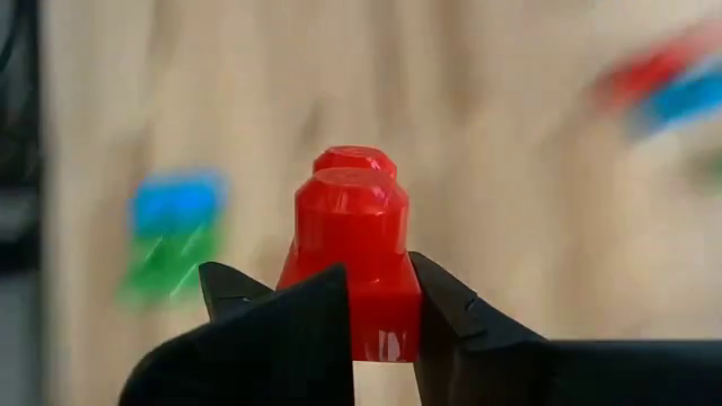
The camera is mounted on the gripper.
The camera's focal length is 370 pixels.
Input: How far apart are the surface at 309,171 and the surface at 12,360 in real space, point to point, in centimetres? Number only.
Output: 31.0
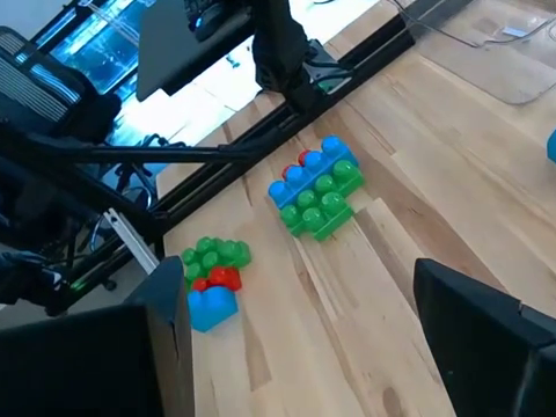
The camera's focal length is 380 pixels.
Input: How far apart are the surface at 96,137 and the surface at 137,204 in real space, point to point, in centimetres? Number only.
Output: 181.7
